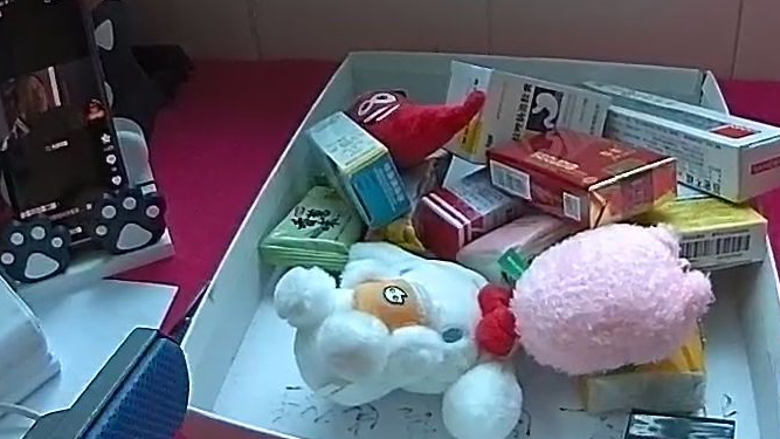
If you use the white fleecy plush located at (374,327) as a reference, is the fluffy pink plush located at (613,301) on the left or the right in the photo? Right
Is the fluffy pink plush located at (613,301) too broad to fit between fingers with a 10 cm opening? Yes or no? No
